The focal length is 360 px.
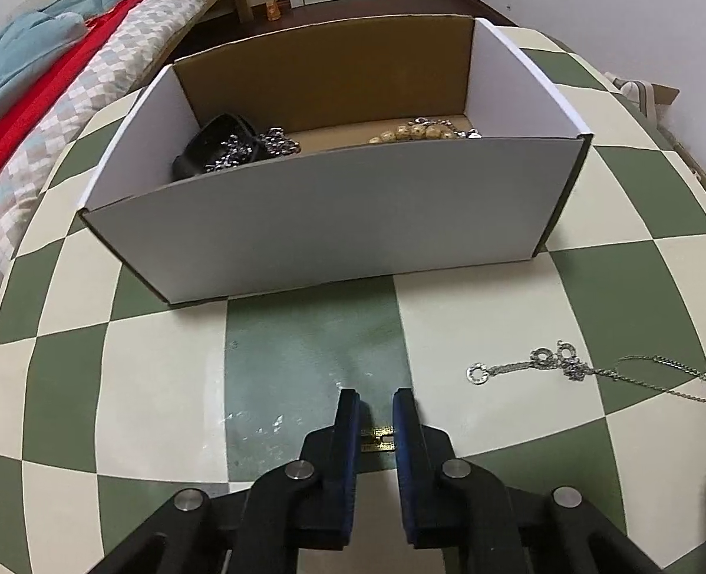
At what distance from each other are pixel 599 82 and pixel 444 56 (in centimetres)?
18.7

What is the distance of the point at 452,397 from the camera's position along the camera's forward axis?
0.403 feet

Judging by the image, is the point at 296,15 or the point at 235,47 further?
the point at 296,15

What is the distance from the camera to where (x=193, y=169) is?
153mm

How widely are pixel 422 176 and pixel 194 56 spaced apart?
15.4 cm

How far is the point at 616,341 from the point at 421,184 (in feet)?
0.351

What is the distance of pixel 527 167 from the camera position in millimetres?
100

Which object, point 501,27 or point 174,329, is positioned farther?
point 501,27

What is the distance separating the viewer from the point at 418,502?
6.9 centimetres

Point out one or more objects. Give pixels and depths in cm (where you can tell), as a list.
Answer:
- silver chain necklace (554,365)
- white cardboard box (336,211): 11.5 cm
- green-and-cream checked table (489,329): 13.4 cm

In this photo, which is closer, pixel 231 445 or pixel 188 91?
pixel 231 445

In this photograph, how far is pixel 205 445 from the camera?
12.3 cm

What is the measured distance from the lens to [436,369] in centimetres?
12.9

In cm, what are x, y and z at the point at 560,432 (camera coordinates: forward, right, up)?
(11.0, 7.7, -5.3)

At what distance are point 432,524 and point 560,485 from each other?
0.073 meters

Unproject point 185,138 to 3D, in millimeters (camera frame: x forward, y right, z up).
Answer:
(176, -95, 84)

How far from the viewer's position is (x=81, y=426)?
0.427 ft

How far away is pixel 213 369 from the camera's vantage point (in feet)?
0.456
